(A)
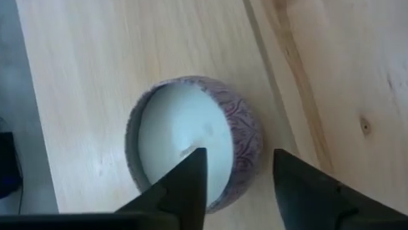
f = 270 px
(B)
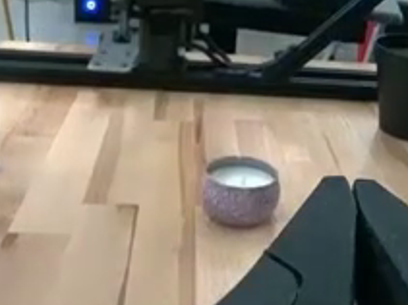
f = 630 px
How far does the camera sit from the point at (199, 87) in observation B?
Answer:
96.0 centimetres
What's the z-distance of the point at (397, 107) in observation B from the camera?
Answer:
81.3 centimetres
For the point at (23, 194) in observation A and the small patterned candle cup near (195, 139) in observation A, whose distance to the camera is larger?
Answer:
the point at (23, 194) in observation A
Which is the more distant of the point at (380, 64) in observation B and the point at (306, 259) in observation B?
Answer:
the point at (380, 64) in observation B
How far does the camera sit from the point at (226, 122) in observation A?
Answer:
10.1 centimetres
